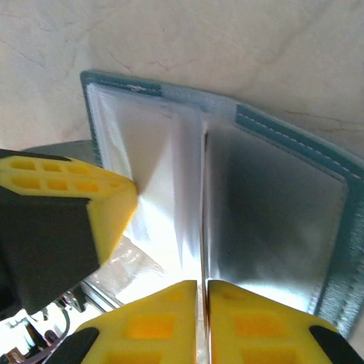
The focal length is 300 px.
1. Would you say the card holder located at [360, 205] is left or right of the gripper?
Right.
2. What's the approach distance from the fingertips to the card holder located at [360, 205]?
About 1.3cm.
